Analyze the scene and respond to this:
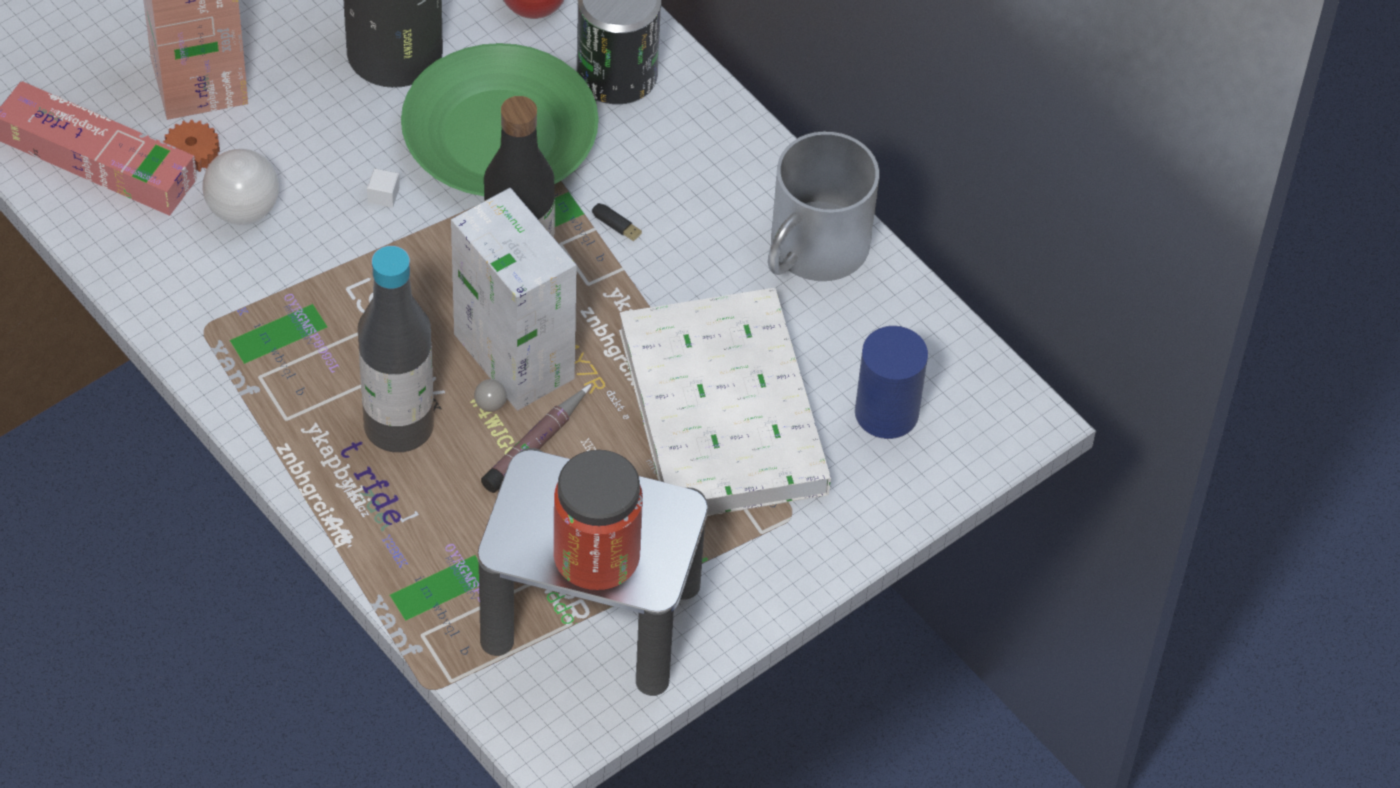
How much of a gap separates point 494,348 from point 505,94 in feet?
1.051

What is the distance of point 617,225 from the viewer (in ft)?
10.892

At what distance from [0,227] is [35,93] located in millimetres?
600

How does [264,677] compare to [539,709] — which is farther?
[264,677]

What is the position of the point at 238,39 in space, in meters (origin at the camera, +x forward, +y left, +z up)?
(3.317, 0.406, 0.312)

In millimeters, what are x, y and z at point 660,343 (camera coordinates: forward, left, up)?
(3226, 34, 43)

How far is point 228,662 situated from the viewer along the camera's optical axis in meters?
4.035

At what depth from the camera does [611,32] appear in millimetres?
3322

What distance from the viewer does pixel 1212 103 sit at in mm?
3100

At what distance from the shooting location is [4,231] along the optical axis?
154.78 inches

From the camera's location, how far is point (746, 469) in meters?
3.156

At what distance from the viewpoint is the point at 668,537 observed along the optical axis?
2.995 metres

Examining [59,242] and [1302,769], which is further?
[1302,769]

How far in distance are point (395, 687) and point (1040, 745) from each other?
69.1 cm

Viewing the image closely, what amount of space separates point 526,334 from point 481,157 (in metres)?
0.288

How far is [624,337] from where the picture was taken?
3.251 meters

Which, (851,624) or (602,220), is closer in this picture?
(602,220)
